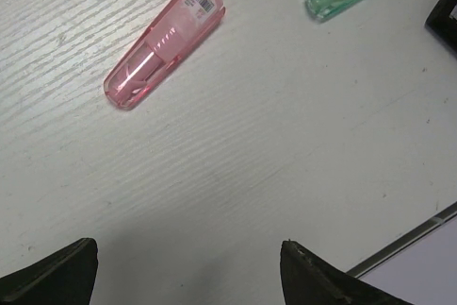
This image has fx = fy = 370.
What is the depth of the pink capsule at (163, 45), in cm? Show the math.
Real size ≈ 2.6 cm
Edges: (145, 29), (181, 62)
Apparent size = √((181 − 145)² + (62 − 29)²) = 49 px
Depth = focal length × real size ÷ apparent size = 370 × 2.6 ÷ 49 = 19.6 cm
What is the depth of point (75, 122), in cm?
21.7
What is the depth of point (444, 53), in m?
0.251
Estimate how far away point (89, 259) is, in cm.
14.1
